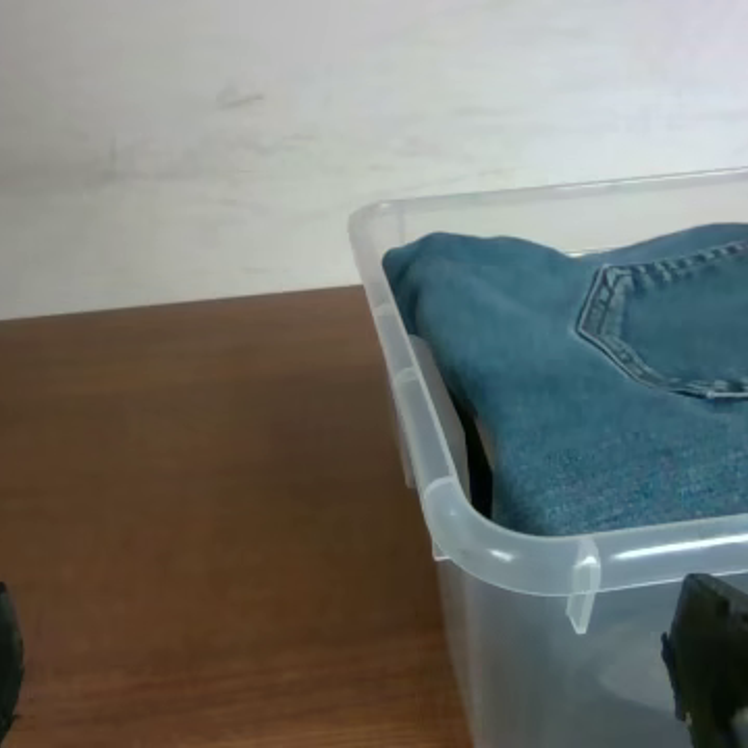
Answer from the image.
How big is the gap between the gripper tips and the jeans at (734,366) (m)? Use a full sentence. The distance from the fingertips to the jeans is 0.214 m.
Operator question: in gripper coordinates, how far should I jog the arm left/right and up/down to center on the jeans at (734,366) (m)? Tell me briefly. It's 0.143 m right and 0.034 m down.
